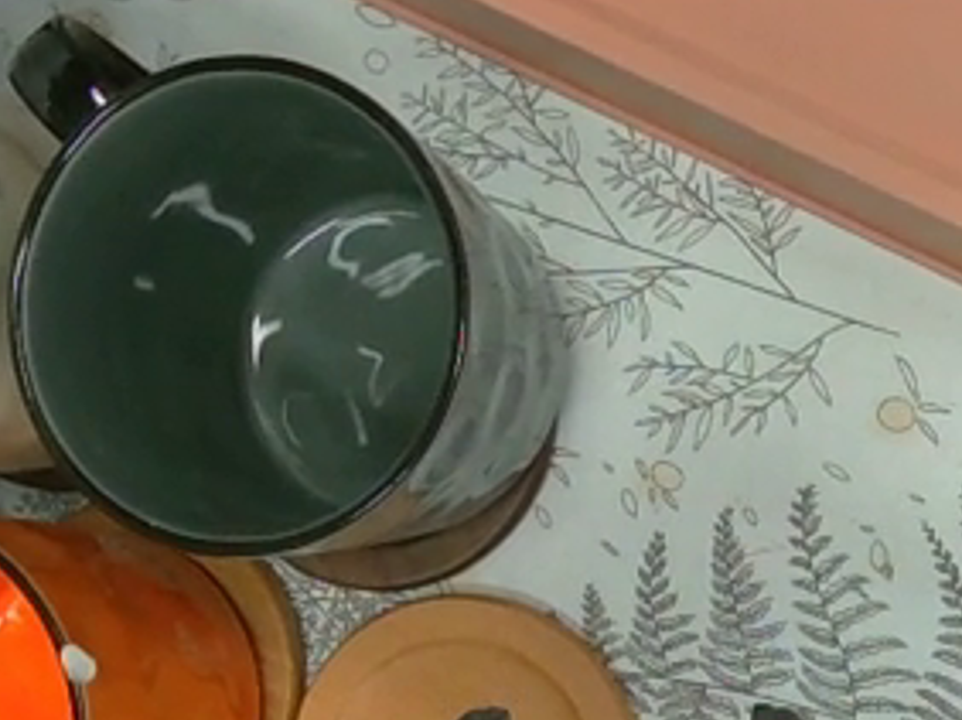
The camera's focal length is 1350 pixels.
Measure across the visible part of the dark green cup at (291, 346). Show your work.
Physical span ≈ 8.7 cm
Edges: (288, 63), (294, 554)
Apparent span = √((294 - 288)² + (554 - 63)²) = 491 px
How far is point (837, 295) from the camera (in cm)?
31.4
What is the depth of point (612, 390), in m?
0.325
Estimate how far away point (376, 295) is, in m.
0.320
